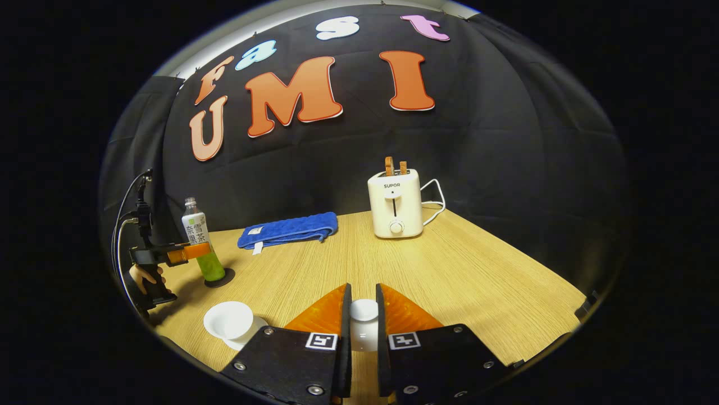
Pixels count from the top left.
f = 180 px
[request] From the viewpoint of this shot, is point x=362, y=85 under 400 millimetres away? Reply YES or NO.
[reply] NO.
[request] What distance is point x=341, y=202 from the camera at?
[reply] Approximately 676 millimetres.
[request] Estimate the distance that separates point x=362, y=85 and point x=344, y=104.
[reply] Approximately 109 millimetres.
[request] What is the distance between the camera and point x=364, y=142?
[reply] Approximately 590 millimetres.
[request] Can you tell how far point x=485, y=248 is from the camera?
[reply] Approximately 293 millimetres.
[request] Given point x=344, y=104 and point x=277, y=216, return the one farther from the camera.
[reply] Point x=277, y=216.
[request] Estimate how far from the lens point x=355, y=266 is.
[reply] Approximately 347 millimetres.
